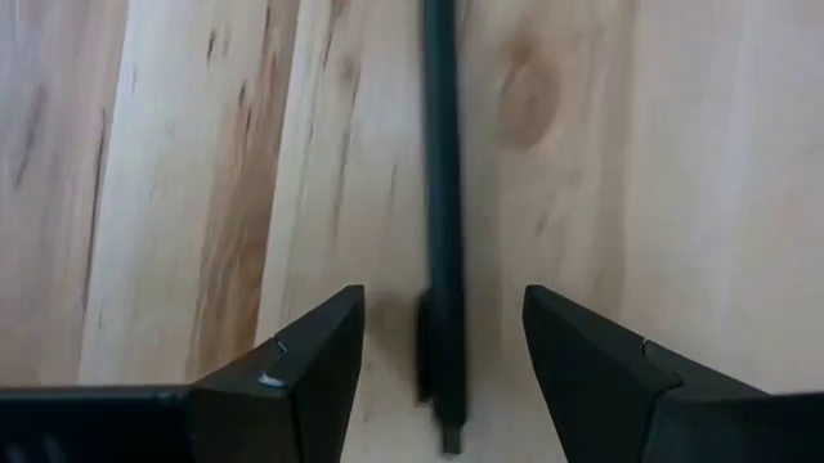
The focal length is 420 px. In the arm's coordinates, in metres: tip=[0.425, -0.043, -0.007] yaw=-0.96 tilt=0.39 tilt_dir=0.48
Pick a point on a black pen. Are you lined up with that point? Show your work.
Black pen: pixel (443, 232)
Going straight down, the gripper lands at: (452, 307)
Error right in the image ≈ -0.003 m
Error up in the image ≈ 0.019 m
Image right, in the arm's axes = (cos(yaw), sin(yaw)) = (cos(-0.96), sin(-0.96)) = (0.574, -0.819)
Image up, in the arm's axes = (-sin(yaw), cos(yaw)) = (0.819, 0.574)
Move = error right · image right + error up · image up = -0.003 · (0.574, -0.819) + 0.019 · (0.819, 0.574) = (0.014, 0.013) m
New position = tip + move = (0.425, -0.043) + (0.014, 0.013) = (0.439, -0.030) m
Distance to move = √(0.014² + 0.013²) = 0.019 m
Lined up (within 0.02 m)? 0.019 < 0.02, so yes
